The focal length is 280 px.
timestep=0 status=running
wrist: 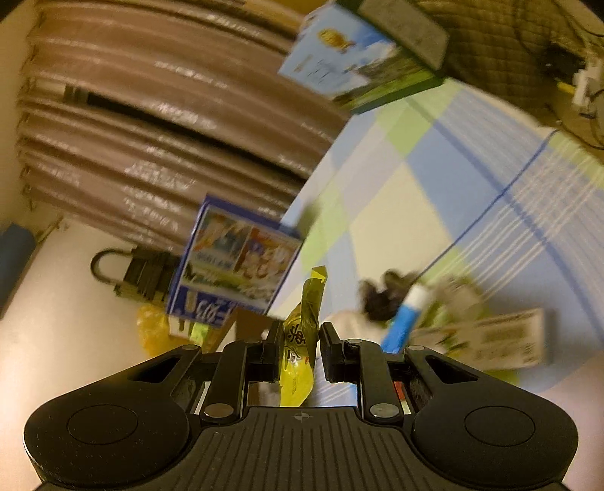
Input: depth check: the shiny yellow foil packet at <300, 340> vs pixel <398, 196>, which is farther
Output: Pixel <398, 196>.
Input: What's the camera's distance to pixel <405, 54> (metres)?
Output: 0.299 meters.
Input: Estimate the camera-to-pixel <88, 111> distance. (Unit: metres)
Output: 1.163 meters.
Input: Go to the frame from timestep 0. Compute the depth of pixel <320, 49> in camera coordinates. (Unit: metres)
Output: 0.366 meters.
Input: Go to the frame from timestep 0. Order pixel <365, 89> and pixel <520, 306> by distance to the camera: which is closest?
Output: Pixel <520, 306>.
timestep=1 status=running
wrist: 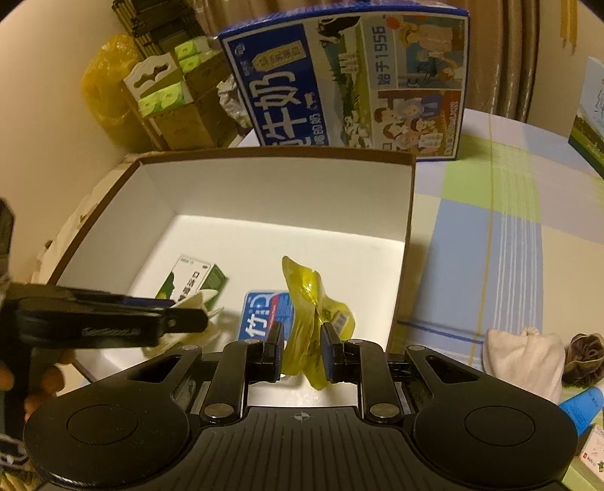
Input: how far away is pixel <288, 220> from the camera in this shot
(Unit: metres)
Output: 0.334 meters.
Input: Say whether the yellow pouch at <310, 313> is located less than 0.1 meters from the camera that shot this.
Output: Nope.
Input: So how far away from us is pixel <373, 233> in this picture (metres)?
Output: 0.301 meters.
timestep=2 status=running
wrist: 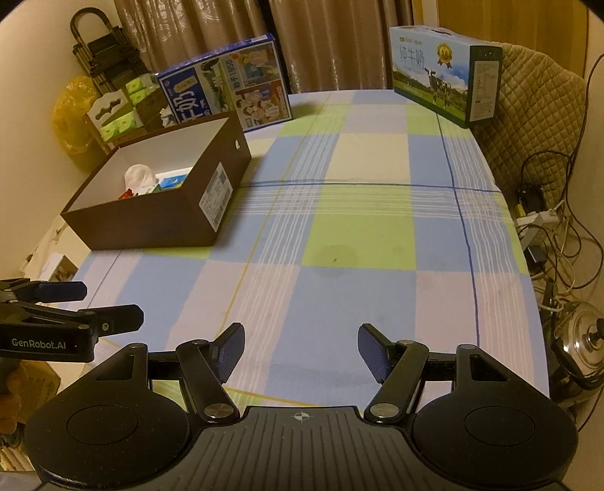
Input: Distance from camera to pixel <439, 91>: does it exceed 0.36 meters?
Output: Yep.
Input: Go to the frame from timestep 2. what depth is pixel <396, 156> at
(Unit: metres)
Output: 0.484 meters.
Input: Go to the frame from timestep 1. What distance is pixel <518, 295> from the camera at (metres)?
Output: 0.229 meters.
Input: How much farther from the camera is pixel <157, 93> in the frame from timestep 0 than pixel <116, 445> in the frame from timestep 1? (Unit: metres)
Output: 1.152 meters.
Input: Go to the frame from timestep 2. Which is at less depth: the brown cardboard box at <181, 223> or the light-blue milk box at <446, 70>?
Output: The brown cardboard box.
